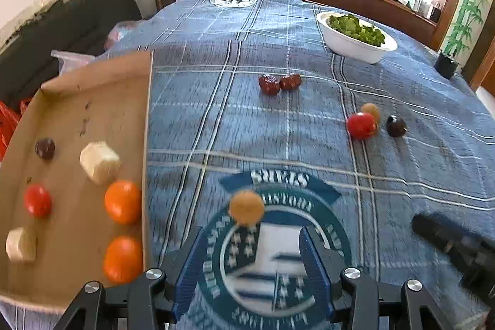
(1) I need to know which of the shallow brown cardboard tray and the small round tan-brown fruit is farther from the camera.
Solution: the shallow brown cardboard tray
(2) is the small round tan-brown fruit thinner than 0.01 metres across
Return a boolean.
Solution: false
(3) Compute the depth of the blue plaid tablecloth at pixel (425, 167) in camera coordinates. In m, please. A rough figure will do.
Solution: 0.20 metres
